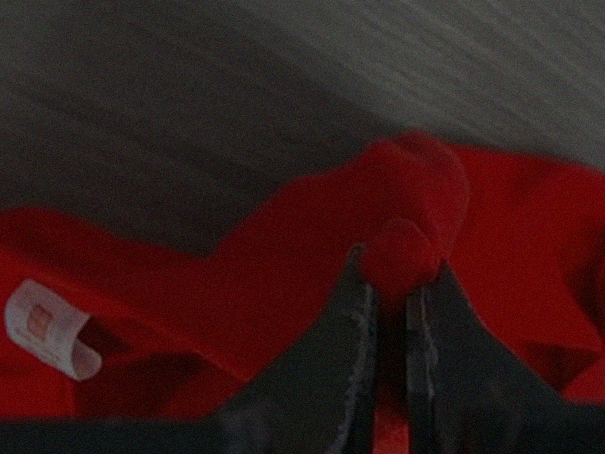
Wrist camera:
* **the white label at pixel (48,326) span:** 2.9 centimeters
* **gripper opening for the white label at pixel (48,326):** 1.6 centimeters
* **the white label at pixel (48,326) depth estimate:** 23.8 centimeters
